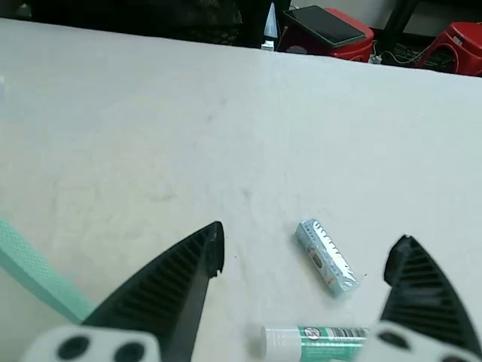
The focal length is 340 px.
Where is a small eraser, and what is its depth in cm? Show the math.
Location: (310, 233)
Edges: (302, 221), (348, 291)
Apparent span = √((348 − 302)² + (291 − 221)²) = 84 px
Actual span ≈ 6.0 cm
Distance = focal length × actual span ÷ apparent span = 340 × 6.0 ÷ 84 = 24.3 cm
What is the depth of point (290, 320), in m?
0.23
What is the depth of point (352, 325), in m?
0.24
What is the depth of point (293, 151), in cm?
33.6
